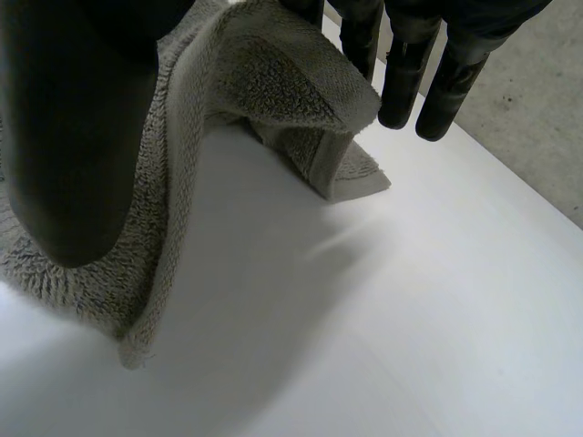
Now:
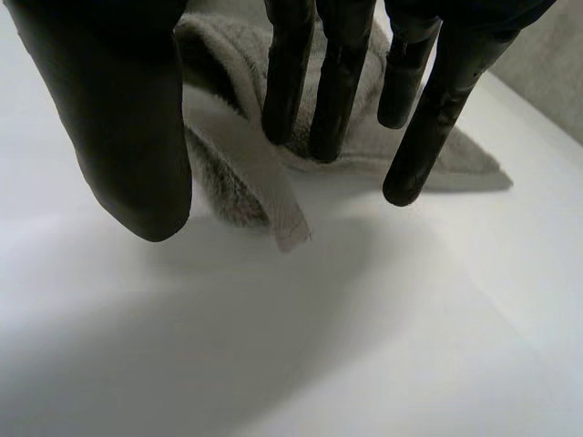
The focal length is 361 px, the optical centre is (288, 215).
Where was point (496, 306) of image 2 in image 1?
[357, 334]
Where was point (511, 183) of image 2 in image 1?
[389, 183]
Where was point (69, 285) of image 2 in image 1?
out of view
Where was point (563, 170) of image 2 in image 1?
[440, 159]
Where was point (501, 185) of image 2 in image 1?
[376, 189]
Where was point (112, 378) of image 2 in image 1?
out of view
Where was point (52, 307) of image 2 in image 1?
out of view
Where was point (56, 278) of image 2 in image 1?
out of view
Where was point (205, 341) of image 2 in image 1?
out of view
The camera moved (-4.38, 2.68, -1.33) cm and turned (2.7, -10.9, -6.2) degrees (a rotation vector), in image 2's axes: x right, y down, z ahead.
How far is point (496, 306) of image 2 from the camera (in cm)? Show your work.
Match in image 1: (357, 334)
Lens distortion: small
With the camera's turn undone = (357, 334) rotated by (-2.7, 10.9, 6.2) degrees = (418, 371)
Shift in x = 418 - 496 = -78 px
Pixels from centre = 418 - 288 = 130 px
Depth = (focal length * move right - pixels from centre * move ahead) / shift = (361 * (-4.38) - 130 * (-1.33)) / (-78) = (-1581.18 - (-172.9)) / (-78) = -1408.28 / (-78) = 18.1 cm
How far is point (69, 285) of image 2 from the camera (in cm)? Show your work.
Match in image 1: out of view, so can't triangulate
Depth ≈ 11.6 cm
